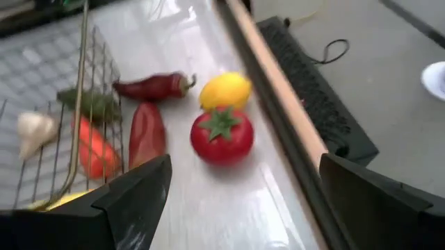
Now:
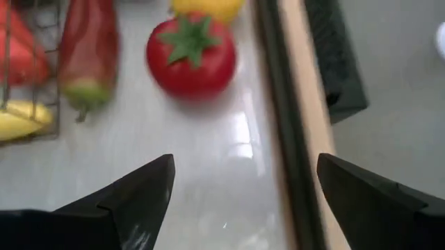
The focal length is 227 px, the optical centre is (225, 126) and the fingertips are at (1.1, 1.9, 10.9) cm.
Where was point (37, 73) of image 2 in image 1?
[112, 167]
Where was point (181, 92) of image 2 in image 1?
[219, 160]
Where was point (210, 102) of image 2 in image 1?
[239, 166]
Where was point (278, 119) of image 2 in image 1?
[294, 168]
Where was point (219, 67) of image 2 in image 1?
[243, 137]
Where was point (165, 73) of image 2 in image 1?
[206, 148]
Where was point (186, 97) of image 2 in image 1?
[223, 163]
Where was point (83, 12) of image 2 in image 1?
[142, 122]
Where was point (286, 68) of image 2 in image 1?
[290, 129]
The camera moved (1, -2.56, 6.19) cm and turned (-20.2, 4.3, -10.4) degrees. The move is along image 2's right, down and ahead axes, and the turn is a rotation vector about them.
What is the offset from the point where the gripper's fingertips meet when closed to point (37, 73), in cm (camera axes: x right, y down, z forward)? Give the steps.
Same point in image 1: (112, 167)
Lens distortion: small
Without the rotation = (112, 167) rotated by (20.2, -4.3, 10.4) degrees = (89, 62)
Parallax in x = 89 - 37 = 52 px
Pixels from centre = 89 - 225 = -136 px
Depth = (focal length * move right - pixels from centre * move ahead) / parallax = (227 * 1 - (-136) * 6.19) / 52 = (227 - (-841.84)) / 52 = 1068.84 / 52 = 20.6 cm
Right of the camera: about -17.3 cm
Down from the camera: about -4.8 cm
Offset = (right, down, depth) - fingertips = (-17.3, -4.8, 20.6) - (1.1, 1.9, 10.9) = (-18.4, -6.7, 9.7) cm
Would the fingertips close on that exact spot? no
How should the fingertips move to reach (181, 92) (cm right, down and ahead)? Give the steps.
Same point in image 1: (219, 160)
Lens distortion: small
Without the rotation = (219, 160) rotated by (20.2, -4.3, 10.4) degrees = (203, 76)
Parallax in x = 203 - 181 = 22 px
Pixels from centre = 203 - 225 = -22 px
Depth = (focal length * move right - pixels from centre * move ahead) / parallax = (227 * 1 - (-22) * 6.19) / 22 = (227 - (-136.18)) / 22 = 363.18 / 22 = 16.5 cm
Right of the camera = (x - centre x) * depth / focal length = (181 - 225) * 16.5 / 227 = -3.2 cm
Down from the camera = (y - centre y) * depth / focal length = (92 - 126) * 16.5 / 227 = -2.5 cm
Offset = (right, down, depth) - fingertips = (-3.2, -2.5, 16.5) - (1.1, 1.9, 10.9) = (-4.3, -4.4, 5.6) cm
Would the fingertips close on that exact spot? no
